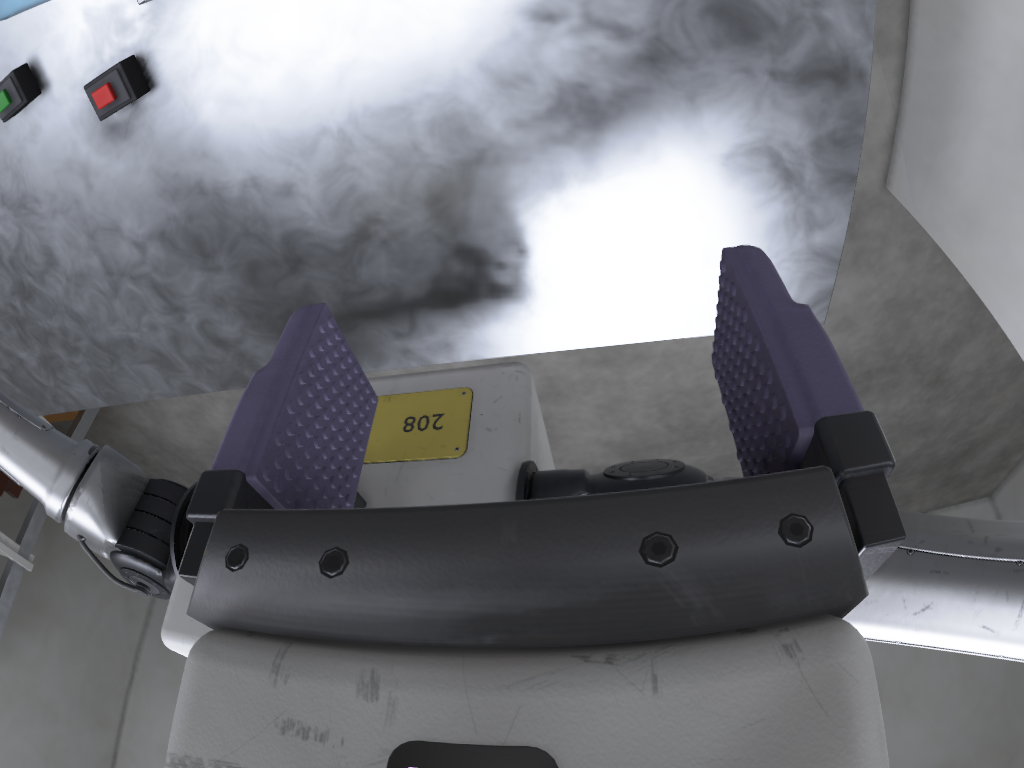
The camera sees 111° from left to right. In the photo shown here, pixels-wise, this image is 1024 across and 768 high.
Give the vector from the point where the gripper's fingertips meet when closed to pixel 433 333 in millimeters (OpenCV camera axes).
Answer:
(-96, -46, 485)

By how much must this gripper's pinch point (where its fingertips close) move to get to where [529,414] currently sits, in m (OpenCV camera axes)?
(0.010, 0.037, 0.287)

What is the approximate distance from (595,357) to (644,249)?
1262 millimetres

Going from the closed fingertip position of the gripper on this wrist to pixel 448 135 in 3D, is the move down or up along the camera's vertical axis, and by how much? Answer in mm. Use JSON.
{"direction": "up", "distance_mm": 208}

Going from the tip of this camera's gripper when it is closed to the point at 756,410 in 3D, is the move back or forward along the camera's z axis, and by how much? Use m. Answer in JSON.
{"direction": "back", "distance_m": 0.033}

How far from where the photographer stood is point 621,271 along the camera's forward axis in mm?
538

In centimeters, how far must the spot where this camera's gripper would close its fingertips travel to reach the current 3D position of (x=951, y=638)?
24.7

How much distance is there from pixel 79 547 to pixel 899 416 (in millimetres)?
5021

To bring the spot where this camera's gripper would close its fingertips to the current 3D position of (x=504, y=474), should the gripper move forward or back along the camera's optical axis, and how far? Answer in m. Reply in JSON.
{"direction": "forward", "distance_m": 0.243}

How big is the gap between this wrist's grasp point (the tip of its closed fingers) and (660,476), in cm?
23.9

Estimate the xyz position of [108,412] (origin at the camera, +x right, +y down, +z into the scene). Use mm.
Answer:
(-2082, 147, 2171)

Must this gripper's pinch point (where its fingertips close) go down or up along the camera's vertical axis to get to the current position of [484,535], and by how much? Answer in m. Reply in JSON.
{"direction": "down", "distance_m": 0.033}

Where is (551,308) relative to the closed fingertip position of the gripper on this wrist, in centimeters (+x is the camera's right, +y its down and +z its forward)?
(4.0, -7.0, 45.0)

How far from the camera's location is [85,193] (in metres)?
0.453

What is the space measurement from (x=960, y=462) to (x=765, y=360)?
3.357 meters

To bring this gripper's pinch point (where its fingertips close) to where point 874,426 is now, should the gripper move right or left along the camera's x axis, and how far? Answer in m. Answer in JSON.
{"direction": "right", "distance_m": 0.053}

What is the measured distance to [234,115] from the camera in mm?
407

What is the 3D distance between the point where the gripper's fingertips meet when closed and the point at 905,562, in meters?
0.221

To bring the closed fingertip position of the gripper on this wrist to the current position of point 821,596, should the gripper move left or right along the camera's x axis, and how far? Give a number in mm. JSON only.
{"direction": "right", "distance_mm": 32}

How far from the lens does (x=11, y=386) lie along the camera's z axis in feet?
2.439
